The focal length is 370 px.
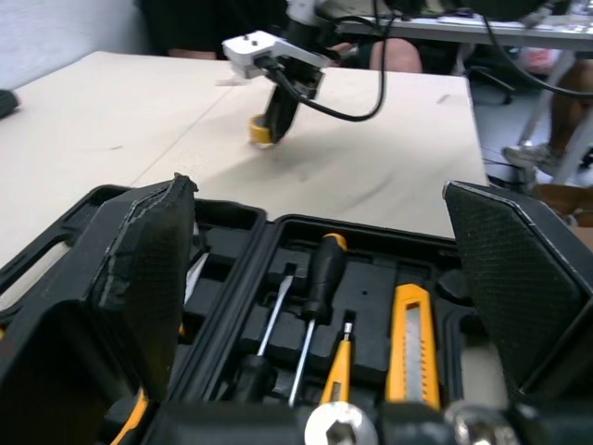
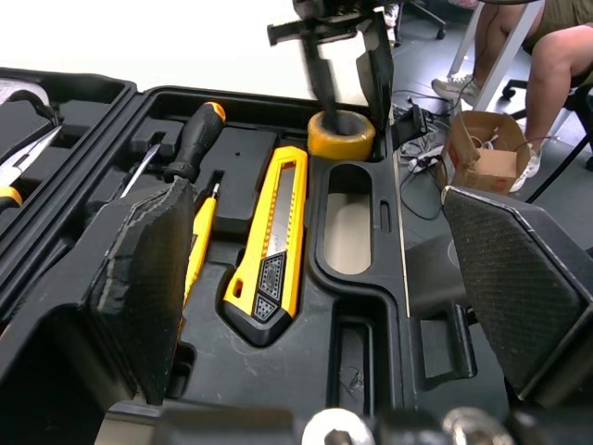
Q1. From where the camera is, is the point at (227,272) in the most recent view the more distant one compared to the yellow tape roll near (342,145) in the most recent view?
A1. no

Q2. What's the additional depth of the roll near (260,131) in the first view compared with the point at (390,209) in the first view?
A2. 83mm

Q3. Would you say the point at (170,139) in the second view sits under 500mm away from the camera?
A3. yes

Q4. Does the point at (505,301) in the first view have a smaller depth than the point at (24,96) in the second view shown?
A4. yes

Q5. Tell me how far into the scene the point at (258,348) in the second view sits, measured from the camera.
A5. 156mm

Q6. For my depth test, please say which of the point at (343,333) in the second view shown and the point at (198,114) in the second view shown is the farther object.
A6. the point at (198,114) in the second view shown

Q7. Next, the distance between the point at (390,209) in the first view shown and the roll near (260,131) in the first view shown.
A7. 189mm

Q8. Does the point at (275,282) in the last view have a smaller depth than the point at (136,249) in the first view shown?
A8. no

